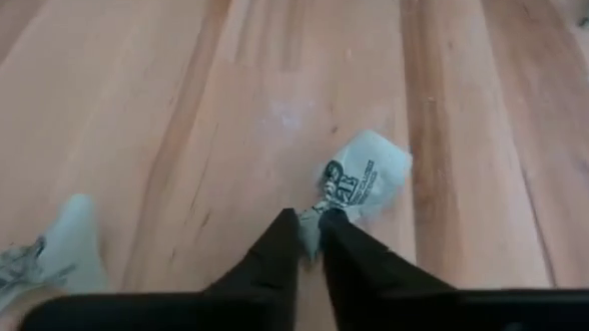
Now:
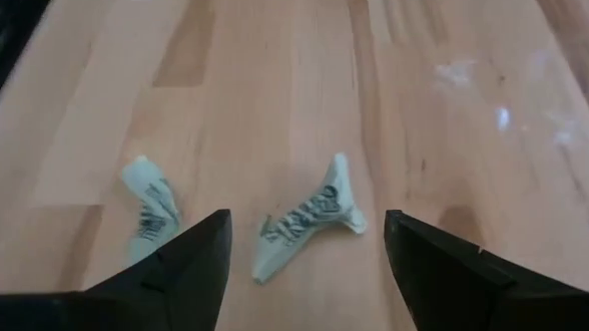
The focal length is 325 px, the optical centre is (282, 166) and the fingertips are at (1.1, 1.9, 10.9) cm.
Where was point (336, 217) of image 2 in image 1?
[40, 279]
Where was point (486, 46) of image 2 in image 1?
[334, 89]
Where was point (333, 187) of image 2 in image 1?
[44, 238]
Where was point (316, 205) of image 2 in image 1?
[11, 262]
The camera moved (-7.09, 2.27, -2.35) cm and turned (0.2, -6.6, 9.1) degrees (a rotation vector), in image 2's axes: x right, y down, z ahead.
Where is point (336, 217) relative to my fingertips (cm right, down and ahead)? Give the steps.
In image 1: (40, 279)
Lens distortion: small
Without the rotation = (40, 279) rotated by (-0.2, 6.6, -9.1) degrees = (112, 304)
Shift in x = 112 - 336 = -224 px
Pixels from centre = 112 - 282 = -170 px
Depth = (focal length × move right - pixels from centre × move ahead) / shift = (325 × (-7.09) - (-170) × (-2.35)) / (-224) = (-2304.25 - 399.5) / (-224) = -2703.75 / (-224) = 12.1 cm
Right of the camera = (x - centre x) × depth / focal length = (336 - 282) × 12.1 / 325 = 2.0 cm
Down from the camera = (y - centre y) × depth / focal length = (217 - 166) × 12.1 / 325 = 1.9 cm
Offset = (right, down, depth) - fingertips = (2.0, 1.9, 12.1) - (1.1, 1.9, 10.9) = (0.9, 0.0, 1.2) cm
Between the fingers? maybe
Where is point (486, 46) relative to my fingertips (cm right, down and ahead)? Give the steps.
In image 1: (334, 89)
Lens distortion: small
Without the rotation = (334, 89) rotated by (-0.2, 6.6, -9.1) degrees = (360, 78)
Shift in x = 360 - 486 = -126 px
Pixels from centre = 360 - 282 = 78 px
Depth = (focal length × move right - pixels from centre × move ahead) / shift = (325 × (-7.09) - 78 × (-2.35)) / (-126) = (-2304.25 - (-183.3)) / (-126) = -2120.95 / (-126) = 16.8 cm
Right of the camera ≈ 10.7 cm
Down from the camera ≈ -6.3 cm
Offset = (right, down, depth) - fingertips = (10.7, -6.3, 16.8) - (1.1, 1.9, 10.9) = (9.6, -8.2, 5.9) cm
Between the fingers? no
